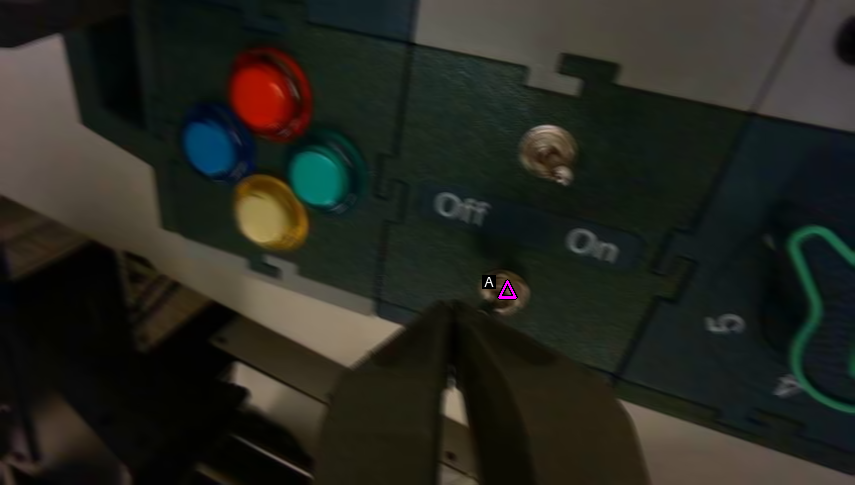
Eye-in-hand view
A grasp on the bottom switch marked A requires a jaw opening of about 18 mm.
